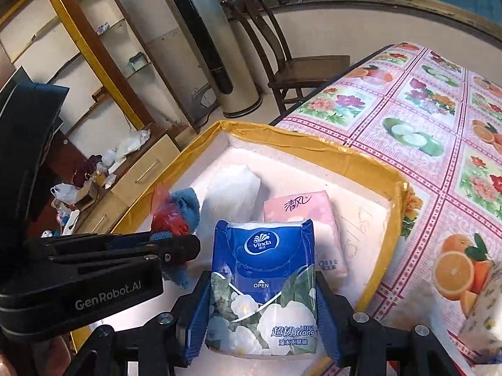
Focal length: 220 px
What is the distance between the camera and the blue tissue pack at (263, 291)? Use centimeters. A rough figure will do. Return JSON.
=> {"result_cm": 10}
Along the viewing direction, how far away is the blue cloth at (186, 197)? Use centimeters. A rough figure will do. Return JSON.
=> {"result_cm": 17}
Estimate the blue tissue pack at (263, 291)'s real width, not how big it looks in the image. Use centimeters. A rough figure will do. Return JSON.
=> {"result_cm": 5}
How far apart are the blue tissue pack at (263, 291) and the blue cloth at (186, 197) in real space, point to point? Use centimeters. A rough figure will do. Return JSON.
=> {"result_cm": 11}
